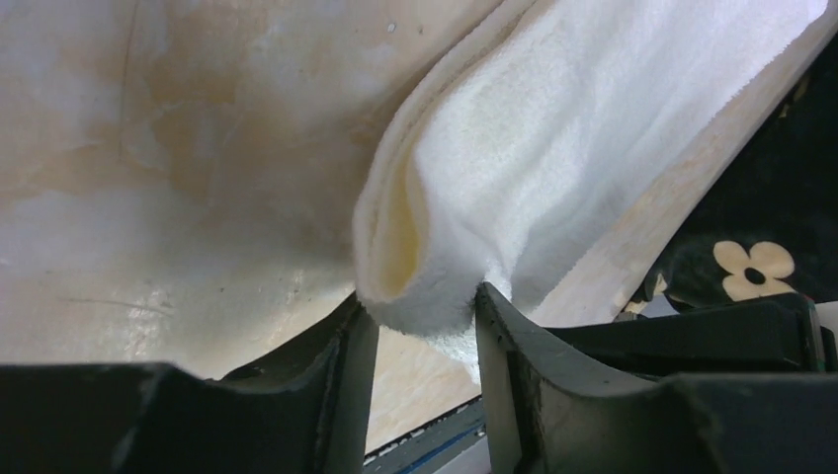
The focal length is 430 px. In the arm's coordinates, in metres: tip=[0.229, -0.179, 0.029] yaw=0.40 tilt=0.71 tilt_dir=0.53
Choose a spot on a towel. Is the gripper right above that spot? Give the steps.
Towel: at (565, 101)
Going straight down, the gripper lands at: (426, 292)
Gap right in the image ≈ 0.065 m
Gap up in the image ≈ 0.049 m
Image right, in the arm's axes = (cos(yaw), sin(yaw)) = (cos(0.40), sin(0.40)) = (0.921, 0.389)
Image up, in the arm's axes = (-sin(yaw), cos(yaw)) = (-0.389, 0.921)
Move = gap right · image right + gap up · image up = 0.065 · (0.921, 0.389) + 0.049 · (-0.389, 0.921) = (0.041, 0.070) m
New position = tip + move = (0.229, -0.179) + (0.041, 0.070) = (0.270, -0.109) m
Distance to move = √(0.041² + 0.070²) = 0.081 m
Lined up (within 0.02 m)? 0.081 ≥ 0.02, so no
